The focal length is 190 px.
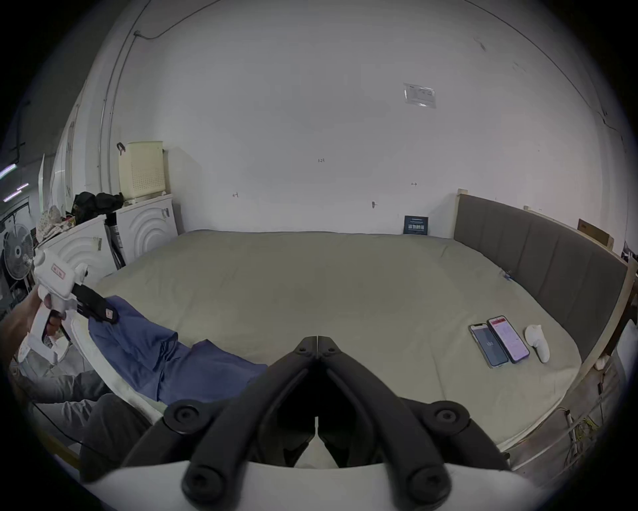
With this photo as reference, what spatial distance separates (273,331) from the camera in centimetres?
42.1

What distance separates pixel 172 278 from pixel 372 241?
999 mm

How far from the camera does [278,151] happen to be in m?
1.11

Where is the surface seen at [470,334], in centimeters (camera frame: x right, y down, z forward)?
(39.2, 20.2, 35.7)

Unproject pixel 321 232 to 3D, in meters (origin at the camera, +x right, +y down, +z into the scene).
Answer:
(0.015, -0.147, 1.189)

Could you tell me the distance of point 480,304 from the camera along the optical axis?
1.448 feet

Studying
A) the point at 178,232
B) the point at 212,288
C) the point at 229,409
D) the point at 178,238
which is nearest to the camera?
the point at 229,409

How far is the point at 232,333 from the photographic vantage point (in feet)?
1.32

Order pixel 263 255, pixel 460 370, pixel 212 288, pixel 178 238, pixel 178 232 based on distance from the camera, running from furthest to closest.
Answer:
pixel 178 232
pixel 178 238
pixel 263 255
pixel 212 288
pixel 460 370

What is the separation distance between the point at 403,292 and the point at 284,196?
38.67 inches

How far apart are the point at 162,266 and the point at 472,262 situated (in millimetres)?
1474

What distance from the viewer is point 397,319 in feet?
1.46

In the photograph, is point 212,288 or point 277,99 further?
point 277,99

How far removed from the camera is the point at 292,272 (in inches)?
27.36

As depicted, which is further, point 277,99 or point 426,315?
point 277,99

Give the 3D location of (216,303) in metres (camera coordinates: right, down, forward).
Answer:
(-0.310, 0.143, 0.507)

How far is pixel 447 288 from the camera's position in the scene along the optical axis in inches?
21.57

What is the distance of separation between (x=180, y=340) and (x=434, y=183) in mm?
1484

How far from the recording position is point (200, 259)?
80.6cm

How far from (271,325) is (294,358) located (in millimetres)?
391

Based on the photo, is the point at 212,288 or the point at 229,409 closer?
the point at 229,409

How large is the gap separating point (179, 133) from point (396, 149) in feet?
5.62

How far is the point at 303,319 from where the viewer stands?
1.511 ft
